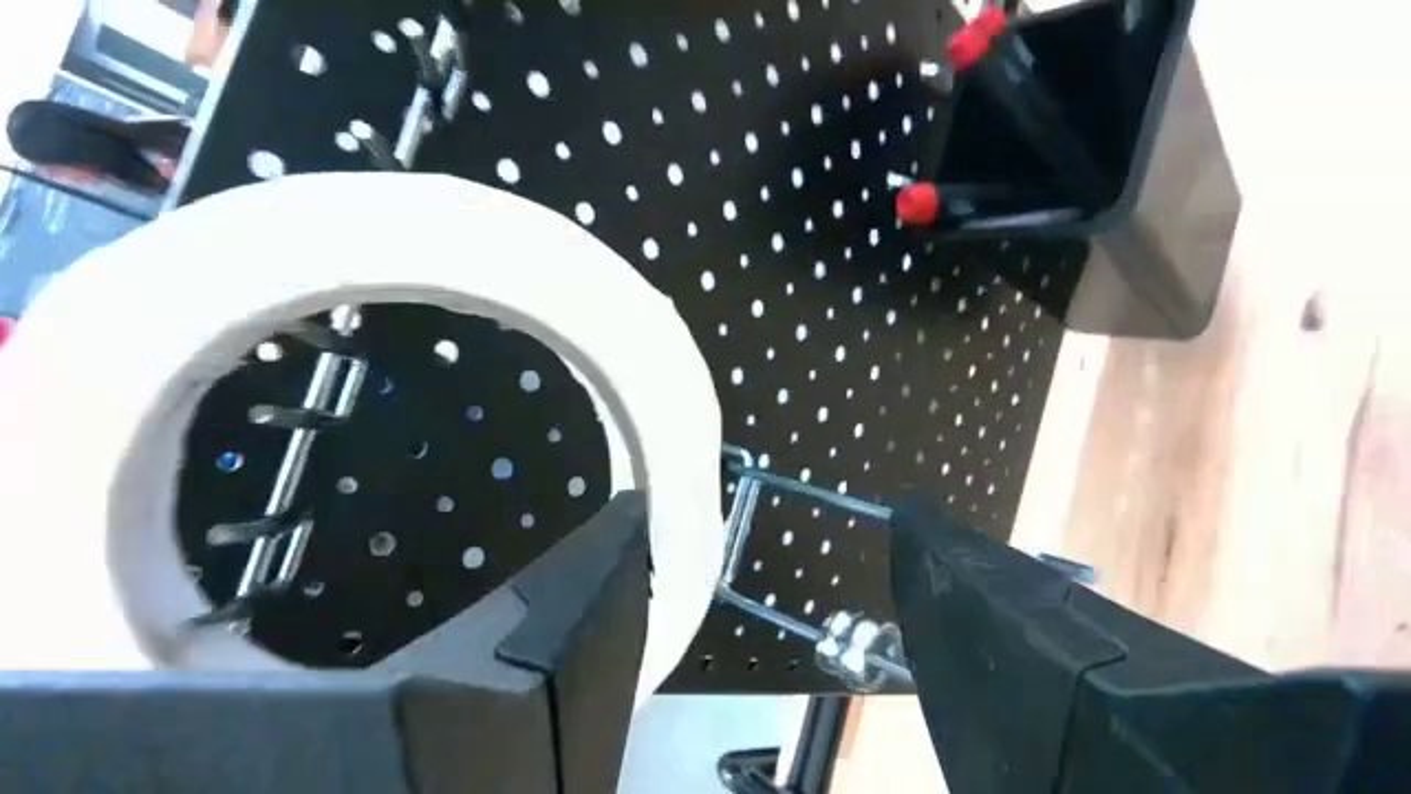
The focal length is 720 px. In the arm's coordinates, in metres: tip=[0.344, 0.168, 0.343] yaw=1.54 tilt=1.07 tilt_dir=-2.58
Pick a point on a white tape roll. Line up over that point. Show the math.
White tape roll: pixel (400, 420)
Going straight down, the gripper lands at: (1275, 679)
Offset right in the picture ≈ -0.087 m
Offset up in the picture ≈ 0.038 m
Picture right, in the arm's axes = (cos(yaw), sin(yaw)) = (cos(1.54), sin(1.54)) = (0.031, 1.000)
Picture up, in the arm's axes = (-sin(yaw), cos(yaw)) = (-1.000, 0.031)
Move = offset right × picture right + offset up × picture up = -0.087 × (0.031, 1.000) + 0.038 × (-1.000, 0.031) = (-0.041, -0.086) m
Target = tip + move = (0.344, 0.168) + (-0.041, -0.086) = (0.303, 0.082) m
Distance to move = √((-0.041)² + (-0.086)²) = 0.095 m
Lined up to begin with (within 0.02 m)? 0.095 ≥ 0.02, so no
